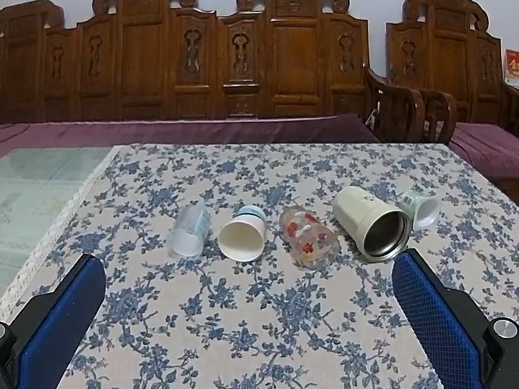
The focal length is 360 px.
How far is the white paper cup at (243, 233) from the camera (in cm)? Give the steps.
Actual size ≈ 7.2 cm
Edges: (219, 233), (266, 233)
Apparent size = 266 − 219 = 47 px
Depth = focal length × actual size / apparent size = 360 × 7.2 / 47 = 55.1 cm
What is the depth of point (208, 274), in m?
0.504
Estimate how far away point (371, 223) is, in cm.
49.2
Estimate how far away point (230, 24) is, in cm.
155.4
